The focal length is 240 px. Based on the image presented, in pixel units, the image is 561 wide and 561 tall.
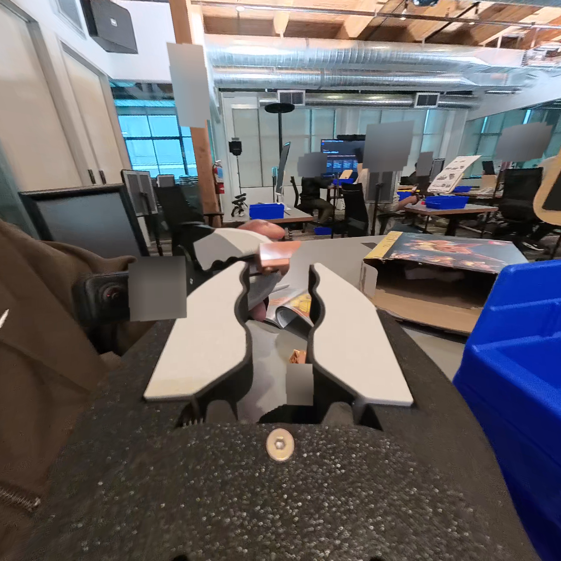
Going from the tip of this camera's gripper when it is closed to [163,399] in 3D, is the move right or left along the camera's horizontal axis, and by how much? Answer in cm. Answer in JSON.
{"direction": "left", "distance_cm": 3.0}

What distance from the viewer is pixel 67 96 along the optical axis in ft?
7.81

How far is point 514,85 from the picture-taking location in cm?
484.0

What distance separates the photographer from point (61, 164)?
2345mm

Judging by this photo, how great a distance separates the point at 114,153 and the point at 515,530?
447.2 cm

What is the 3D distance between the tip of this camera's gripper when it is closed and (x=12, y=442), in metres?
0.25

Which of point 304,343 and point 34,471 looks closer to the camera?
point 34,471

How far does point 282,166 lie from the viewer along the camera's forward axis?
227.5cm

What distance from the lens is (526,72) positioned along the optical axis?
14.996 feet

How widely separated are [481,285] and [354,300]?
1.823ft

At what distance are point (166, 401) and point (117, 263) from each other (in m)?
0.41

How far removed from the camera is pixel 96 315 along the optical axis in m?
0.18

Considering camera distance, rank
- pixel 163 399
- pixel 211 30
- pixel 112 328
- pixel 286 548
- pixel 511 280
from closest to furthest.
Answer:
pixel 286 548
pixel 163 399
pixel 511 280
pixel 112 328
pixel 211 30

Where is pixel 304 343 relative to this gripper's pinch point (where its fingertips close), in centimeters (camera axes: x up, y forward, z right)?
(-10.3, 21.1, 3.6)

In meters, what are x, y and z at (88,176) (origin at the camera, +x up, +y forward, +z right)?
(1.152, 2.603, -2.118)

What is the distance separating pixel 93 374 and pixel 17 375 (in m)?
0.07

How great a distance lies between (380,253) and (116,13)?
4.68 metres

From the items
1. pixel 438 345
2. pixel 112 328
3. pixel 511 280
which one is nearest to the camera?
pixel 511 280

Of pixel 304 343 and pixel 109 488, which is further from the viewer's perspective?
pixel 304 343

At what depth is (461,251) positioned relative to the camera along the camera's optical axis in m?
0.49

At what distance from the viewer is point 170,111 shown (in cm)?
478.9

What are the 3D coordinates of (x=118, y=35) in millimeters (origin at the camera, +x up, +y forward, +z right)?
(3161, 3036, -2090)

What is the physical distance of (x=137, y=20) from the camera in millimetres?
3184

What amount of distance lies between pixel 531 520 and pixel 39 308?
17.58 inches

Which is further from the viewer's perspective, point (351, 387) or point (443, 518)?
point (351, 387)

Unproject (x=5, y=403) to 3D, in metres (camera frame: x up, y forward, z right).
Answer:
(-0.100, 0.192, -0.224)

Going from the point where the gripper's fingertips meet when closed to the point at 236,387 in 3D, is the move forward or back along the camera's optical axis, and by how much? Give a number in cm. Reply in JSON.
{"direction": "back", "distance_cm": 7.2}
